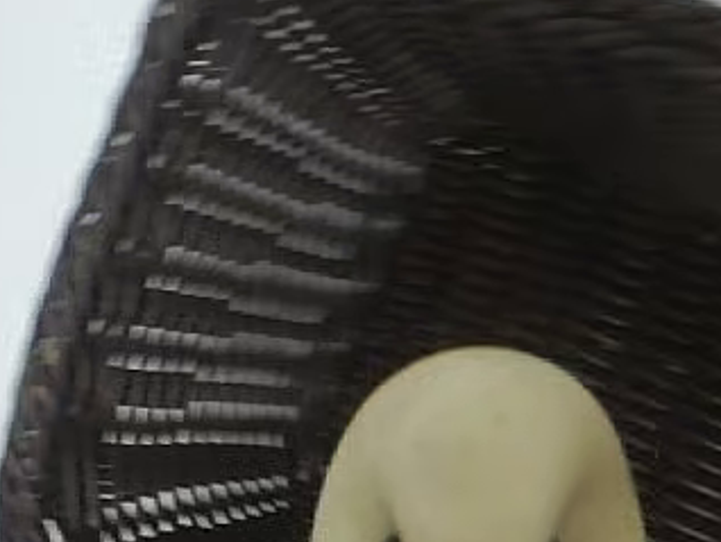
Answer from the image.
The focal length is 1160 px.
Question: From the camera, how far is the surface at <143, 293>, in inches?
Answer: 12.2 in

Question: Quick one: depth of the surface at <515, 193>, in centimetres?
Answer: 33.2 cm

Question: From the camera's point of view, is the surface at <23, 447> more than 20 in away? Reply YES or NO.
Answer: NO

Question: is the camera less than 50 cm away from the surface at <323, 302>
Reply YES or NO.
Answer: YES

